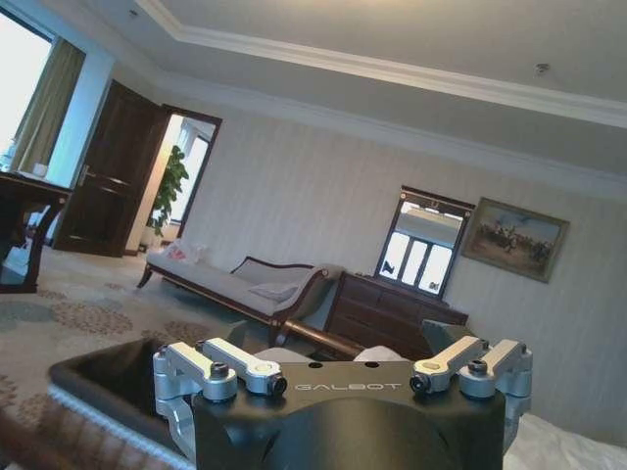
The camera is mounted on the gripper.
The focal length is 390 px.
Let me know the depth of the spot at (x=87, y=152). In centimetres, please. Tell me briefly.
Relative to the camera, the spot at (x=87, y=152) sits at a depth of 426.9 centimetres.
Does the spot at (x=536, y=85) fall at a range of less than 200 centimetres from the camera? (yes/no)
no
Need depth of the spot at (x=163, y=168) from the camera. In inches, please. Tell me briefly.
From the lens, the spot at (x=163, y=168) is about 204.8 inches away.
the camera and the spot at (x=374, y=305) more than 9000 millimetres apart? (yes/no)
no
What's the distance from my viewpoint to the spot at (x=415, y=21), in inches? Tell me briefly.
The camera sees the spot at (x=415, y=21) at a depth of 101.3 inches.
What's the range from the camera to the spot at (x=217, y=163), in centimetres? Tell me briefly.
From the viewpoint of this photo, the spot at (x=217, y=163) is 473.5 centimetres away.
